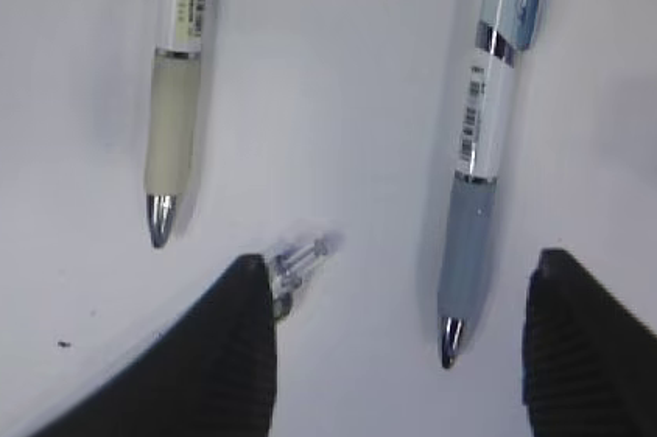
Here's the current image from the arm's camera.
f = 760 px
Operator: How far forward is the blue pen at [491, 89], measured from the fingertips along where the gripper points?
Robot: 8.3 cm.
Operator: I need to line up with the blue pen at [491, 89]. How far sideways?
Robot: Right by 2.7 cm.
